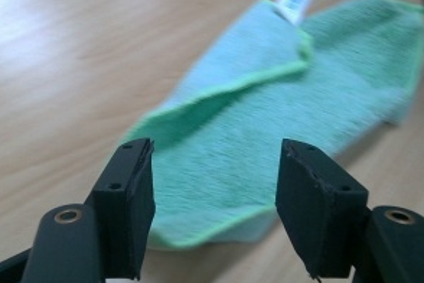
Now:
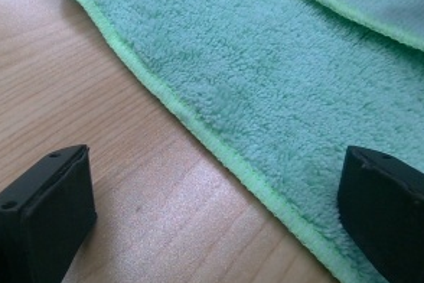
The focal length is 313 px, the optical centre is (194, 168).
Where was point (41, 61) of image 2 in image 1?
[90, 173]
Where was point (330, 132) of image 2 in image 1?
hidden
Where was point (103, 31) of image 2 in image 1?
hidden
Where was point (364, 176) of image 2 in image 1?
on the gripper
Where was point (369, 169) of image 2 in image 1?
on the gripper
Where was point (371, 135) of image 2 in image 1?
hidden
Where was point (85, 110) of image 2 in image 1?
hidden
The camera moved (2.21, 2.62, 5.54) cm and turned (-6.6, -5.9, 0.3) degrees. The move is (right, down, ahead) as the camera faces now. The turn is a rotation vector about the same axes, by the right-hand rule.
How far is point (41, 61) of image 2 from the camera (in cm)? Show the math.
In image 1: (90, 173)
Lens distortion: small
Corrected for the turn = (90, 173) rotated by (6.6, 5.9, -0.3) degrees = (124, 138)
Shift in x = 124 - 41 = 83 px
Pixels from centre = 124 - 194 = -70 px
Depth = (focal length * move right - pixels from centre * move ahead) / shift = (313 * 2.21 - (-70) * 5.54) / 83 = (691.73 - (-387.8)) / 83 = 1079.53 / 83 = 13.0 cm
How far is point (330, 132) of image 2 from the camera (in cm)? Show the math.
In image 1: hidden, so can't triangulate
Estimated depth ~ 9.8 cm
